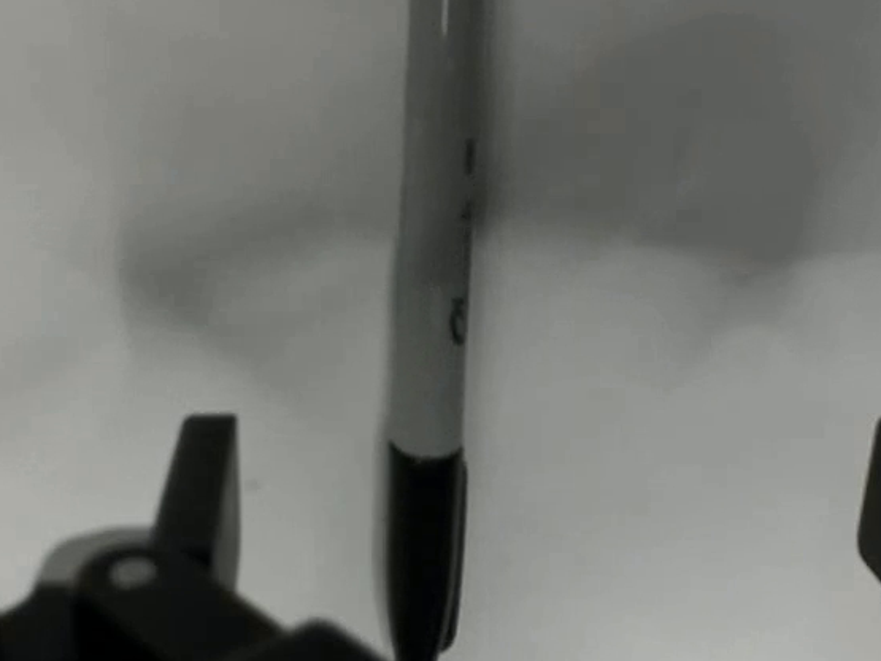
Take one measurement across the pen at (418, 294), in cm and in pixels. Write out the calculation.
Actual span ≈ 1.3 cm
Edge pixels: (392, 293), (468, 296)
Apparent span = √((468 − 392)² + (296 − 293)²) = 76 px
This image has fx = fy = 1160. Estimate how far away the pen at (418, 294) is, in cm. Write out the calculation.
Distance from the camera = focal length × actual span / apparent span = 1160 × 1.3 / 76 = 19.8 cm
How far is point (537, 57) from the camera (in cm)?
18.8
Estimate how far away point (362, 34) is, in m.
0.185
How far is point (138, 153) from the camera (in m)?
0.192
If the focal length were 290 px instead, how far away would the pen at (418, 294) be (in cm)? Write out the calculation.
Distance from the camera = focal length × actual span / apparent span = 290 × 1.3 / 76 = 5.0 cm
